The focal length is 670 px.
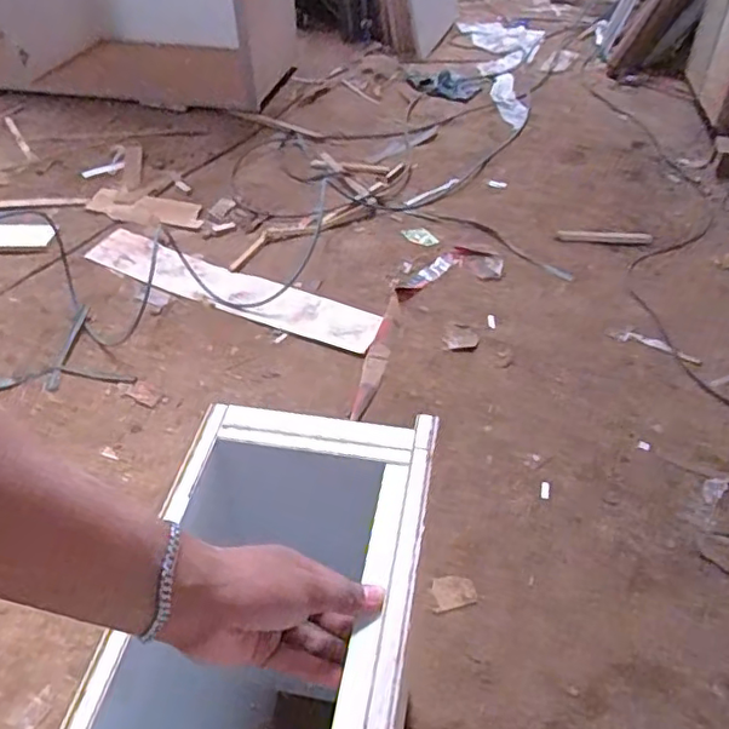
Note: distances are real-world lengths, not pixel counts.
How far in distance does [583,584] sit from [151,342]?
3.597 ft

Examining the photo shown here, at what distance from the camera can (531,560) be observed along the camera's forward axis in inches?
45.64

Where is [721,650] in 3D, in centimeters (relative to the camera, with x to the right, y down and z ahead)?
(56.8, 45.6, 107.2)

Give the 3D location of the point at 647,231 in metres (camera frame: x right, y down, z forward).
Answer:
(0.826, -0.388, 1.967)

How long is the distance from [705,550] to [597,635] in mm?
304

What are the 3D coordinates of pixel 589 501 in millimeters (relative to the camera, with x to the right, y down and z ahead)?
(419, 257, 1257)

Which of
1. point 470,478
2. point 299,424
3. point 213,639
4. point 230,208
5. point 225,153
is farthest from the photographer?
point 225,153

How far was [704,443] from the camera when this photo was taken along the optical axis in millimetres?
1366

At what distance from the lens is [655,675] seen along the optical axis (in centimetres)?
102.9

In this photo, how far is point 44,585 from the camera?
0.328 m

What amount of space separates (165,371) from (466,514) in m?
0.759

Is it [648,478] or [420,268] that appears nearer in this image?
[648,478]

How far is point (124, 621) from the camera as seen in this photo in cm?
36.1

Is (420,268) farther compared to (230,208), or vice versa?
(230,208)

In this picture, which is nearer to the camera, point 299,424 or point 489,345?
point 299,424

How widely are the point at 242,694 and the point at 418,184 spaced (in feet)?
5.749

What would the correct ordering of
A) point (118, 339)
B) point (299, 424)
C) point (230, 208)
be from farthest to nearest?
point (230, 208)
point (118, 339)
point (299, 424)

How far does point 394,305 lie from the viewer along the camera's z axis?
5.479ft

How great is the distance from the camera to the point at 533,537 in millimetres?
1198

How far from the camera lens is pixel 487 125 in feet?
8.140

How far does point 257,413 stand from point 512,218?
64.50 inches

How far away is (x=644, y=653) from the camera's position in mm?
1053

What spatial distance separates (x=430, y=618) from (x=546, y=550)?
0.248m
